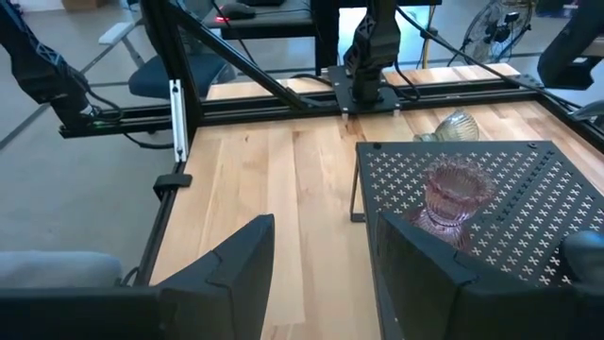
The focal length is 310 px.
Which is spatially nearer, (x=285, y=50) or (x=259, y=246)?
(x=259, y=246)

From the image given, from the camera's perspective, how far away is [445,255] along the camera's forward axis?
0.07 meters

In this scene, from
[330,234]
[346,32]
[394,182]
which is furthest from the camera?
[346,32]

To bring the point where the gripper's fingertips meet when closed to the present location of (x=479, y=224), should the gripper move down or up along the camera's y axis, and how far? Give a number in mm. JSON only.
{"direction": "down", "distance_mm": 27}

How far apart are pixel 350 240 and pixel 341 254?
2.6 cm

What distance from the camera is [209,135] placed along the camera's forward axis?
2.036 ft

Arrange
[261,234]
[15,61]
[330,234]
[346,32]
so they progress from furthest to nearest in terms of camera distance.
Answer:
[346,32] → [15,61] → [330,234] → [261,234]

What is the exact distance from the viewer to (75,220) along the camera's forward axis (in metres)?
1.62

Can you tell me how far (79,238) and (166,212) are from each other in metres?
1.41

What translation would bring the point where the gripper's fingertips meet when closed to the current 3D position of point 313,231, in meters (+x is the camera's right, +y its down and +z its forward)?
(0.010, 0.066, 0.324)

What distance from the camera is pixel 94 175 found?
74.09 inches

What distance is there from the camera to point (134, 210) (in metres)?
1.65

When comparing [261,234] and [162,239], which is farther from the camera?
[162,239]

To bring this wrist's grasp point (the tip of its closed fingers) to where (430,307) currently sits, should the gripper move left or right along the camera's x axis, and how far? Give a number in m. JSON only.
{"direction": "right", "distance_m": 0.021}

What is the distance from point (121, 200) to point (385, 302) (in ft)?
6.00

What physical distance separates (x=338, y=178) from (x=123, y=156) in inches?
76.15

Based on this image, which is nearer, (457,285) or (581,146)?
(457,285)

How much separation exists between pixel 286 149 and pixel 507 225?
38.0 cm

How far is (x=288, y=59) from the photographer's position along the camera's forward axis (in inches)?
115.91

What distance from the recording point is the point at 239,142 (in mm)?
599

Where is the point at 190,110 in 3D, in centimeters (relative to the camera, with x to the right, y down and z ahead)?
(-21.8, -12.4, 61.0)

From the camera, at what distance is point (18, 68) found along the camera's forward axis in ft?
1.68

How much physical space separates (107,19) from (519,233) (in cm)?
500.6

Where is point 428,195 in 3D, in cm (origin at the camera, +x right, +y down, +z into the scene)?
(7.9, 1.5, 18.6)

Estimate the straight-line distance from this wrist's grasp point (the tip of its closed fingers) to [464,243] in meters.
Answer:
0.20

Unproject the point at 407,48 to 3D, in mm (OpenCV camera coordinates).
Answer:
(1024, -1172, 2898)

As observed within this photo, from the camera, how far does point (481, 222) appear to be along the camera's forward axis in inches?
10.59
